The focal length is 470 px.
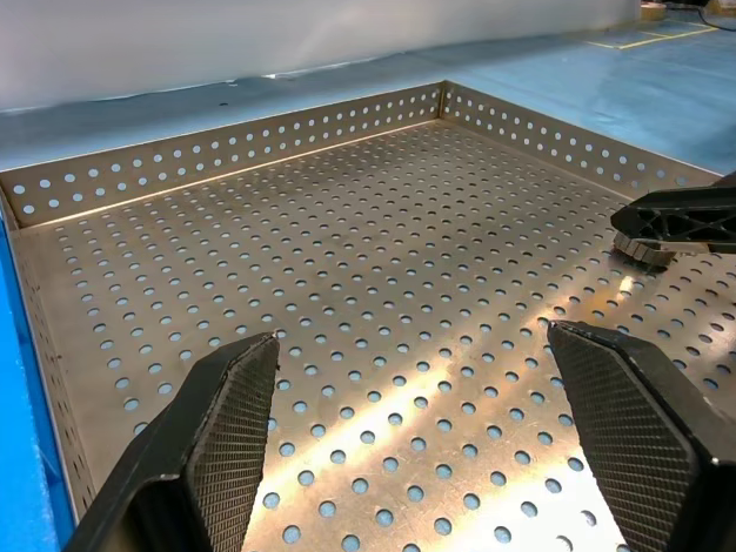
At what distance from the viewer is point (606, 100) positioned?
56.4cm

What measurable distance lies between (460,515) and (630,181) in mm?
312

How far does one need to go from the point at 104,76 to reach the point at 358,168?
0.985ft

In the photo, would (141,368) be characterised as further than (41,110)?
No

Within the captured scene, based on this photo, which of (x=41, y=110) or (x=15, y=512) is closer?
(x=15, y=512)

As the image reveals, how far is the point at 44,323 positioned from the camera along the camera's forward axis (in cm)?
22.8

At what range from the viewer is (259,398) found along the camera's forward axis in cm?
9.2

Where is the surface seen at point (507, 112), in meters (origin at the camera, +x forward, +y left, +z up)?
(0.428, -0.130, 0.153)

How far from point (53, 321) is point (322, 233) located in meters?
0.162

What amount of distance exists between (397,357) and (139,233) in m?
0.197

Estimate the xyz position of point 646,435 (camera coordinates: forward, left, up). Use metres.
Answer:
(0.069, -0.042, -0.024)

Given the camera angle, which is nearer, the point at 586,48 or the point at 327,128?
the point at 327,128

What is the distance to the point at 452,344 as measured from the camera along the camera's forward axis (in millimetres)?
239

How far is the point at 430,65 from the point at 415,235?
0.429 m

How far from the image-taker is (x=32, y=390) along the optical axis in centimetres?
14.2

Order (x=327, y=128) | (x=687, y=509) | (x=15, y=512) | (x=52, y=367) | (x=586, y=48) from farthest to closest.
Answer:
1. (x=586, y=48)
2. (x=327, y=128)
3. (x=52, y=367)
4. (x=15, y=512)
5. (x=687, y=509)

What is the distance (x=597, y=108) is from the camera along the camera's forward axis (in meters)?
0.540

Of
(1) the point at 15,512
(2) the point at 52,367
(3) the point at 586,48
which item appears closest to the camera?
(1) the point at 15,512

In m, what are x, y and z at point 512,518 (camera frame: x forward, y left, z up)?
(0.172, -0.054, -0.091)

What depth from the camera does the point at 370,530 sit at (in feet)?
0.544

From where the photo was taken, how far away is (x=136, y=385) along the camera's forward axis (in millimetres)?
212

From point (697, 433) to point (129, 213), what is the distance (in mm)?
348

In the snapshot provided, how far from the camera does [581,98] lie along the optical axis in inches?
22.39
